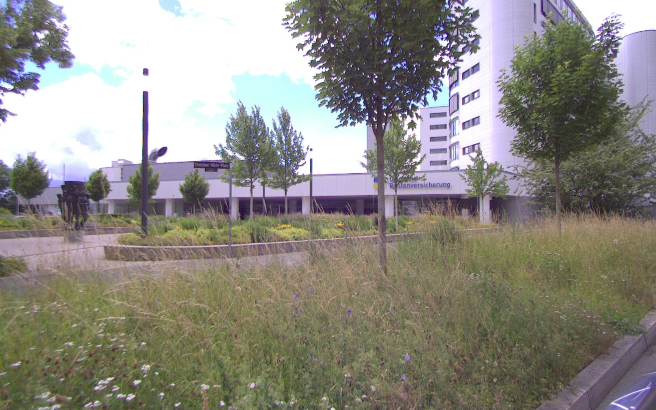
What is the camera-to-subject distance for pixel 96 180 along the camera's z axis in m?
35.7

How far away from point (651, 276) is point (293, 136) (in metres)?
17.8

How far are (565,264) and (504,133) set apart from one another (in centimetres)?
4389

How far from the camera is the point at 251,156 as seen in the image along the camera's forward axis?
20568 mm

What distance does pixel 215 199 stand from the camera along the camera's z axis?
182ft

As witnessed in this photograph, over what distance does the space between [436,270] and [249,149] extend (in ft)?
48.5

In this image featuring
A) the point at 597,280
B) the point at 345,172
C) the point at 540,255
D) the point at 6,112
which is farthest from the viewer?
the point at 345,172

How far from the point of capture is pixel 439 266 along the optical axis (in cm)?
672

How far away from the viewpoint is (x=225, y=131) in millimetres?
21363

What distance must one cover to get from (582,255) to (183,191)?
39763 mm

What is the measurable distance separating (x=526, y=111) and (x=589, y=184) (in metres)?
8.06

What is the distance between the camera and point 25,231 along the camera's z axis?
24160mm

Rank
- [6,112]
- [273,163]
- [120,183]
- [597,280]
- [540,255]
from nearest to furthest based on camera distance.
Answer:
1. [597,280]
2. [540,255]
3. [6,112]
4. [273,163]
5. [120,183]

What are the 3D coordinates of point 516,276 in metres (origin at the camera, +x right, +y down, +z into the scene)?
(3.02, 1.10, 6.43)

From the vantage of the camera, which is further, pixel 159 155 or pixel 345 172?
pixel 159 155

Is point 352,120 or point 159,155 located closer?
point 352,120

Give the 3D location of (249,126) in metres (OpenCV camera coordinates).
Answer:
(-3.96, -3.78, 19.56)

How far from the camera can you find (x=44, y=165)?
3071 centimetres

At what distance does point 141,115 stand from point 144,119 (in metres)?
0.18

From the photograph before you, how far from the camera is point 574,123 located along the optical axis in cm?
1096

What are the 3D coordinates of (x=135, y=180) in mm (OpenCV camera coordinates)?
(-16886, -2105, 33649)

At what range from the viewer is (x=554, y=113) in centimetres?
1095
